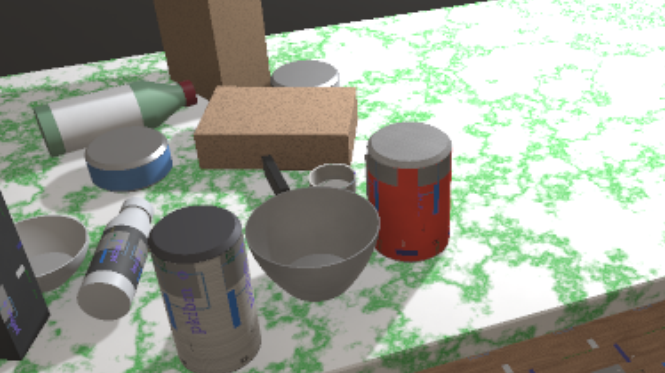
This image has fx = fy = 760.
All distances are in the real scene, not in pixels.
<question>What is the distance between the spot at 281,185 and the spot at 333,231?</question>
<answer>3.6 in</answer>
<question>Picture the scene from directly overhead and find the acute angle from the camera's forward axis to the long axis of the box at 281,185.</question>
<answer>17°</answer>
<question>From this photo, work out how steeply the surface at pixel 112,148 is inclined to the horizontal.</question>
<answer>0°</answer>
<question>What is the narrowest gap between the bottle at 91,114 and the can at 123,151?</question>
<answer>0.6 in</answer>
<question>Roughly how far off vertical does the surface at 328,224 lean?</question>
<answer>26°</answer>
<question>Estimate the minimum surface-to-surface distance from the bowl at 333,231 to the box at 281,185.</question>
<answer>2.5 in</answer>
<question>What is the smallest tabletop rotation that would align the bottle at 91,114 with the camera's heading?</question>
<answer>64°</answer>
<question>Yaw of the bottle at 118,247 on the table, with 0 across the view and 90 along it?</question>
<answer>89°</answer>
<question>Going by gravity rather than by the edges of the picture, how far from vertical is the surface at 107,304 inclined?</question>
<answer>0°</answer>
